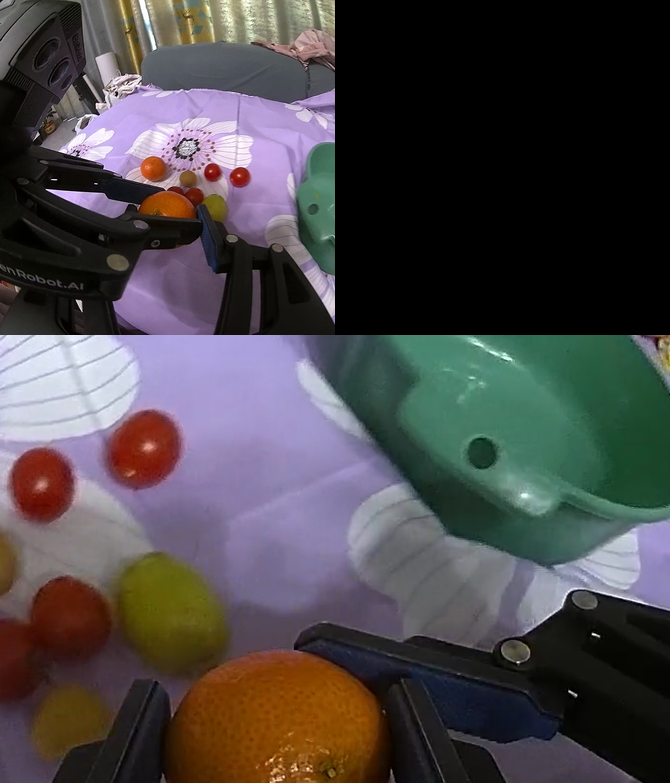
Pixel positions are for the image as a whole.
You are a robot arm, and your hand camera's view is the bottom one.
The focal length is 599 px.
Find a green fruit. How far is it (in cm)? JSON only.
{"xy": [172, 610], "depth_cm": 18.6}
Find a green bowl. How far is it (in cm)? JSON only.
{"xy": [530, 338], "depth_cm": 34.7}
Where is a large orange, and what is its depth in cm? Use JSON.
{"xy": [275, 765], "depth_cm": 9.6}
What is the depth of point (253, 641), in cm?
21.4
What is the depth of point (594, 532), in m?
0.224
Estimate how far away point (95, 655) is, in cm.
19.1
